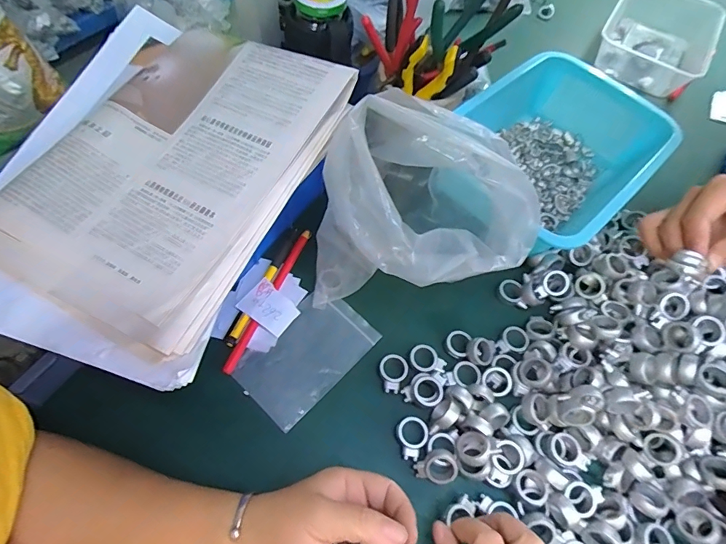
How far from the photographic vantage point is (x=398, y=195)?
45.5 centimetres

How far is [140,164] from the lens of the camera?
0.346 m

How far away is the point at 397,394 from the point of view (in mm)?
380

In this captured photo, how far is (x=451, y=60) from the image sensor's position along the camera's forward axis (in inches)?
15.28

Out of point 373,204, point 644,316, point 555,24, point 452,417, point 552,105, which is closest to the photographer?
point 373,204

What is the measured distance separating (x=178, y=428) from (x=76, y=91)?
1.079 feet

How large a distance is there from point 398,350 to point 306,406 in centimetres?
10.2

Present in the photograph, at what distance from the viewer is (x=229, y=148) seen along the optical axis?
0.347 m

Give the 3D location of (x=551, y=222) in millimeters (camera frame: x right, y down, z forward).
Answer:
(213, -56, 487)

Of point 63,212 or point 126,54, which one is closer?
point 63,212

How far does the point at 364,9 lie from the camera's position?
46.8cm

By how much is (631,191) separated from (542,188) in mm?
93

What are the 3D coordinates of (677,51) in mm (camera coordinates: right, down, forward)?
(496, -349, 686)

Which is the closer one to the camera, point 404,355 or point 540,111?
point 404,355

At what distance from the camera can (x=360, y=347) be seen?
40.0 centimetres

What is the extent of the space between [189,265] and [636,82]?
2.248 feet

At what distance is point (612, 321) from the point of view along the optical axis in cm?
39.5

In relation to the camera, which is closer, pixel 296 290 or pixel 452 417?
pixel 452 417

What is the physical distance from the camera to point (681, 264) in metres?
0.316

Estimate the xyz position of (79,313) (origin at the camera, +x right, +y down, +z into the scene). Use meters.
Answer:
(-0.206, 0.030, 0.295)

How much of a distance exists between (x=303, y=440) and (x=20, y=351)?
0.761 feet

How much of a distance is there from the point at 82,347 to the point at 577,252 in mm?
454

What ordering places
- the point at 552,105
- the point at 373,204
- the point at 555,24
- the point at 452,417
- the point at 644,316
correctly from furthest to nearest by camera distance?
the point at 555,24 > the point at 552,105 > the point at 644,316 > the point at 452,417 > the point at 373,204
